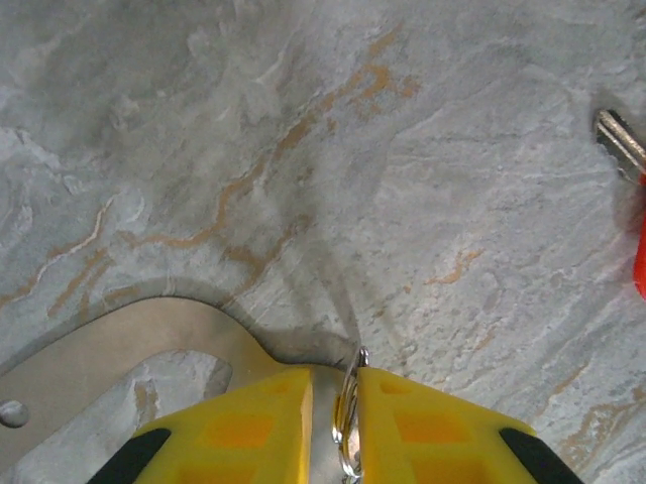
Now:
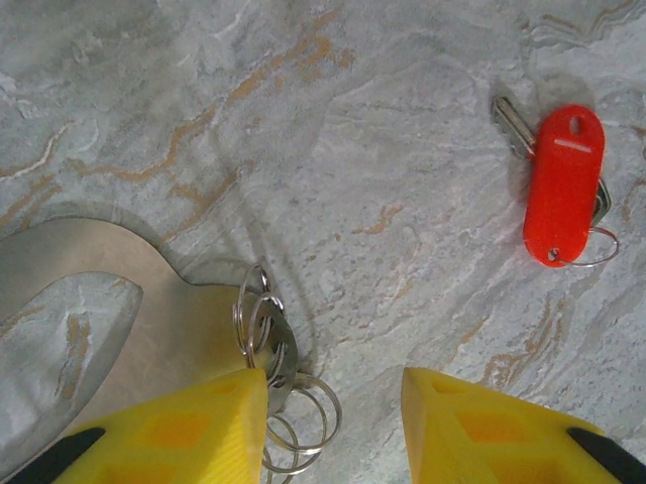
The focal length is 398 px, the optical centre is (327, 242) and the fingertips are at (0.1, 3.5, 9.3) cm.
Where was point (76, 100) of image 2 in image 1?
[118, 170]
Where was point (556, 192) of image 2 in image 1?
out of view
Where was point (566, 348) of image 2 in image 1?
out of view
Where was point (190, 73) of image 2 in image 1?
[233, 126]
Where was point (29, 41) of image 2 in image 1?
[67, 114]
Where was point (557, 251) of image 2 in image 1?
out of view
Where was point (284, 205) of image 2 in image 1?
[345, 260]
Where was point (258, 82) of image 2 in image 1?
[309, 127]
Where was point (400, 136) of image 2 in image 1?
[477, 171]
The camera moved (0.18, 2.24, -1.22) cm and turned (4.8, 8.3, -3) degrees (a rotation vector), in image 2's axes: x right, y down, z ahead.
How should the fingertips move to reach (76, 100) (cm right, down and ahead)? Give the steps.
In image 1: (118, 170)
Lens distortion: small
With the camera's turn undone = (118, 170) rotated by (-4.8, -8.3, 3) degrees = (45, 186)
Disparity in y = 186 − 100 = 86 px
Pixels from centre = 186 − 242 = -56 px
Depth = (focal length × move down − pixels from centre × move ahead) ÷ disparity = (398 × 2.24 − (-56) × (-1.22)) ÷ 86 = (891.52 − 68.32) ÷ 86 = 823.2 ÷ 86 = 9.6 cm
Right of the camera ≈ -6.2 cm
Down from the camera ≈ -3.5 cm
From the fingertips = (right, down, depth) − fingertips = (-6.2, -3.5, 9.6) − (0.1, 3.5, 9.3) = (-6.3, -7.0, 0.3) cm
If I closed now, would that point be between the fingertips? no
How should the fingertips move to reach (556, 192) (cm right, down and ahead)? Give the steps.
In image 1: out of view, so can't triangulate
Depth by eye ≈ 11.6 cm
Right of the camera = (x − centre x) × depth ÷ focal length = (556 − 327) × 11.6 ÷ 398 = 6.7 cm
Down from the camera = (y − centre y) × depth ÷ focal length = (192 − 242) × 11.6 ÷ 398 = -1.5 cm
From the fingertips = (right, down, depth) − fingertips = (6.7, -1.5, 11.6) − (0.1, 3.5, 9.3) = (6.6, -5.0, 2.3) cm
If I closed now, would that point be between the fingertips? no
